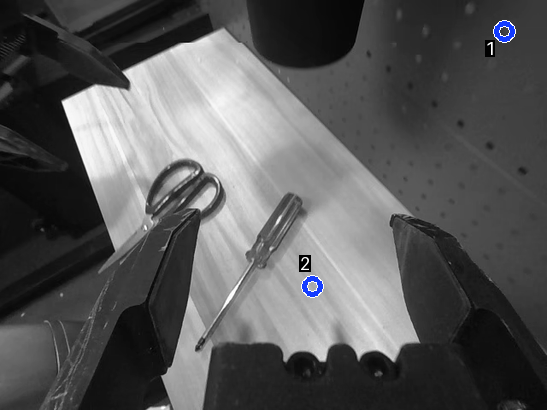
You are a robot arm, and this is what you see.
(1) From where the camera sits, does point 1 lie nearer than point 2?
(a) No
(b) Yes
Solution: (b)
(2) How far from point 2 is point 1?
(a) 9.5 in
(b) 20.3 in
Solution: (a)
